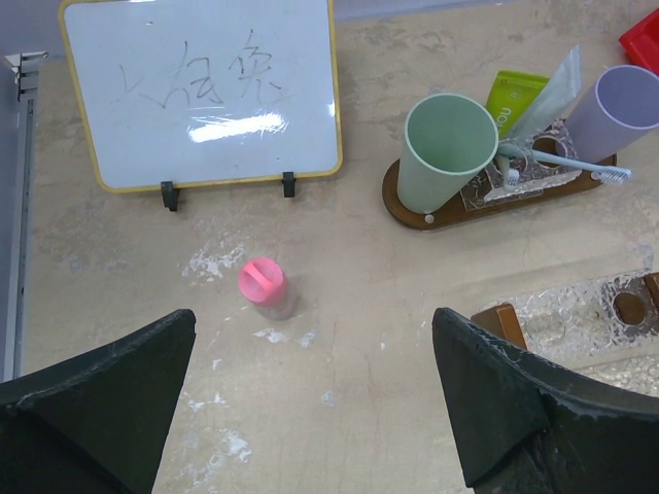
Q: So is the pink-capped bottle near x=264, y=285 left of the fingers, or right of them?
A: left
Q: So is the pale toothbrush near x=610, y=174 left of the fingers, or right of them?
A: right
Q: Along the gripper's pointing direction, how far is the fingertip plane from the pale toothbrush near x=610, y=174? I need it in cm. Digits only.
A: 21.4
